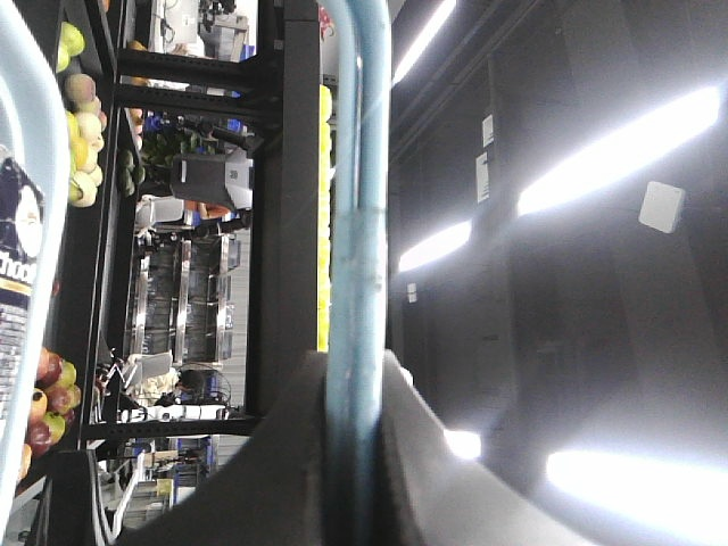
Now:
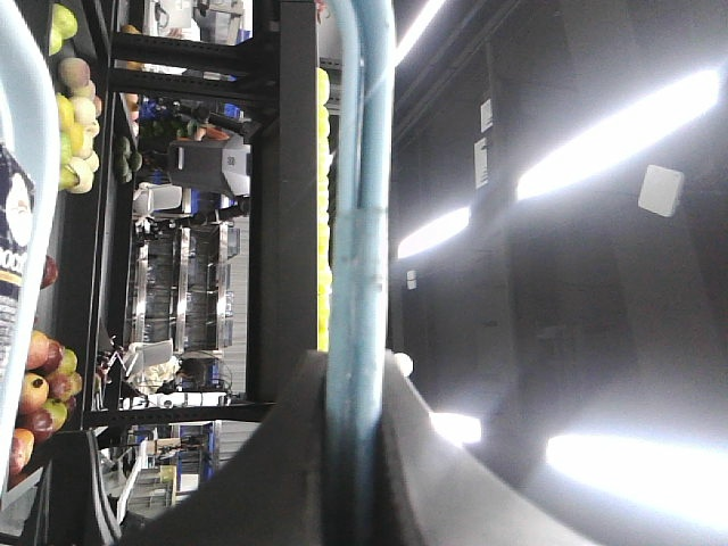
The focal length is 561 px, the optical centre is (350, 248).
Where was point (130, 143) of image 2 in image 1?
[133, 157]
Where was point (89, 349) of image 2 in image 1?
[88, 362]
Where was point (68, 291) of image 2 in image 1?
[70, 304]
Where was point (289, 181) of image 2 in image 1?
[291, 196]
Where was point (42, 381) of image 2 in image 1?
[41, 394]
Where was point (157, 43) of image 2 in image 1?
[162, 60]
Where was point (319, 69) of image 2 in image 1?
[322, 86]
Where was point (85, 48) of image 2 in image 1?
[92, 64]
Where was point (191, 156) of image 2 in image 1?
[194, 169]
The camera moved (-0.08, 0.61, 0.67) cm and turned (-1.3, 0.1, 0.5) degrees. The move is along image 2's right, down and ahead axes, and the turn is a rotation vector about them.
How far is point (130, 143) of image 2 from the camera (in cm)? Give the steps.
Match in image 1: (133, 157)
Lens distortion: small
Corrected for the turn = (133, 157) rotated by (1.3, -0.1, -0.5) degrees = (130, 146)
Parallax in y = 146 - 143 = 3 px, too small to triangulate
Depth by eye ≈ 227.3 cm
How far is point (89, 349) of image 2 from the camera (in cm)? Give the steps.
Match in image 1: (88, 362)
Lens distortion: small
Corrected for the turn = (88, 362) rotated by (1.3, -0.1, -0.5) degrees = (89, 351)
Parallax in y = 351 - 349 = 2 px, too small to triangulate
Depth by eye ≈ 153.7 cm
